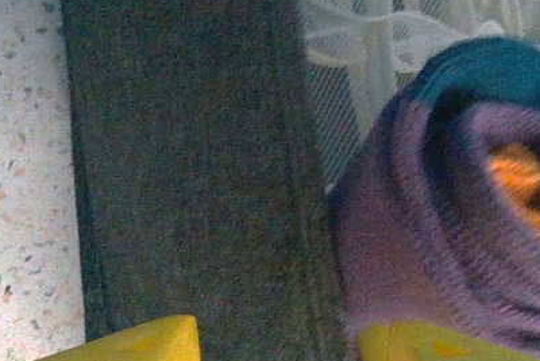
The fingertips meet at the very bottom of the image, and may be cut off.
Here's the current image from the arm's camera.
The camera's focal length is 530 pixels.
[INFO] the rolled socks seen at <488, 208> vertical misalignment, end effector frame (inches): up by 1.0
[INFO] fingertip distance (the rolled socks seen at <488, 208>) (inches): 1.6
